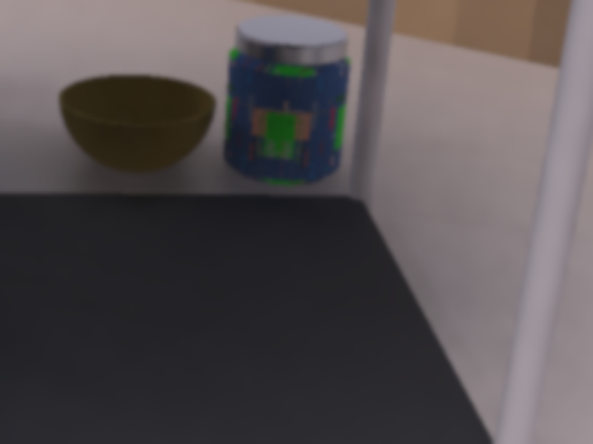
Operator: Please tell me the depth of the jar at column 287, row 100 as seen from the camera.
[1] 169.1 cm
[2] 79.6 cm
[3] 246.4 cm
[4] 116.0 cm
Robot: 2
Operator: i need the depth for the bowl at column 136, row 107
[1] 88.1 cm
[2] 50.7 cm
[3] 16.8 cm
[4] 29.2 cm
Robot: 1
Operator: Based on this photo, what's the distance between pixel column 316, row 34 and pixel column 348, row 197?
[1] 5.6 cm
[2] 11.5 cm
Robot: 2
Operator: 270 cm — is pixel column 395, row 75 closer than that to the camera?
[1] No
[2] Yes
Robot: 2
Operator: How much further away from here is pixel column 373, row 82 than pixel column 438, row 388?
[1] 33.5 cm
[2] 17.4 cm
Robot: 2
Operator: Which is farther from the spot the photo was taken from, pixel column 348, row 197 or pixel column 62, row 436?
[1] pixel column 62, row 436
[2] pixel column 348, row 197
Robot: 2
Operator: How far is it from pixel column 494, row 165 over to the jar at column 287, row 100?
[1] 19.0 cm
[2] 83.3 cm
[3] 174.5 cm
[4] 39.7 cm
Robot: 1
